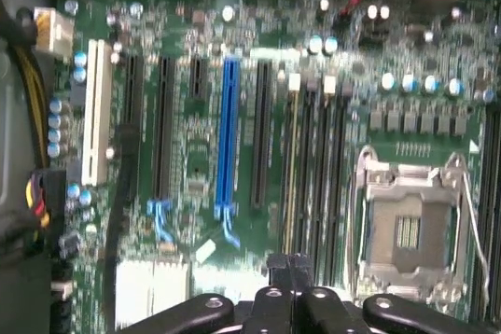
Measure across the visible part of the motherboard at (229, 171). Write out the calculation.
True size ≈ 26.3 cm
Edges: (66, 169), (480, 176)
Size in pixels = √((480 - 66)² + (176 - 169)²) = 414 px
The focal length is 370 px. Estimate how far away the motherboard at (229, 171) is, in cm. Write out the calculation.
Distance = focal length × true size / size in pixels = 370 × 26.3 / 414 = 23.5 cm
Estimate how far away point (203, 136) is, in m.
0.234
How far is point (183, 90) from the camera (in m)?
0.234
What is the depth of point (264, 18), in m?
0.232
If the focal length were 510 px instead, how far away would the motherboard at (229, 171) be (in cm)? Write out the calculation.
Distance = focal length × true size / size in pixels = 510 × 26.3 / 414 = 32.4 cm
